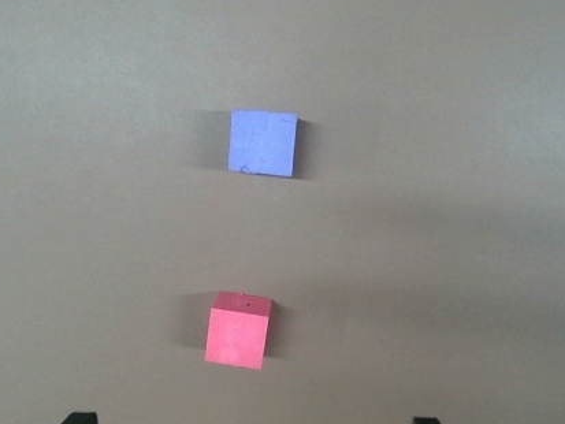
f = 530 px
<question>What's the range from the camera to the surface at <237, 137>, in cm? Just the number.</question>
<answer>51.2</answer>
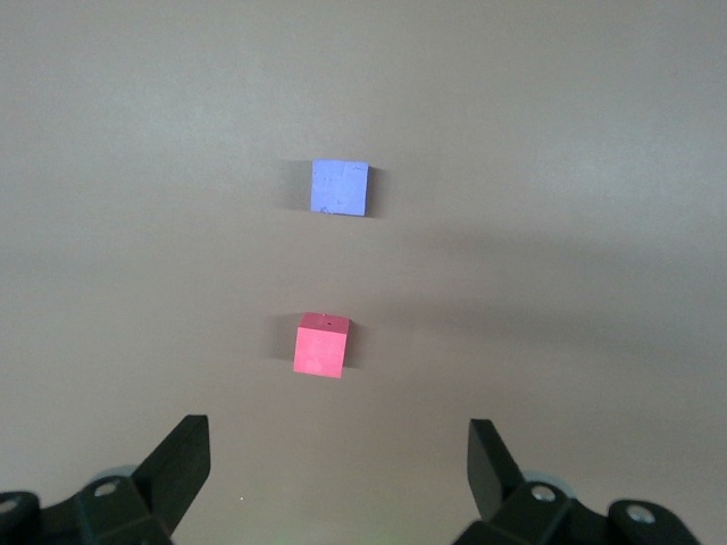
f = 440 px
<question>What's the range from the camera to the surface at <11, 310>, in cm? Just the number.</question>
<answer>59.3</answer>
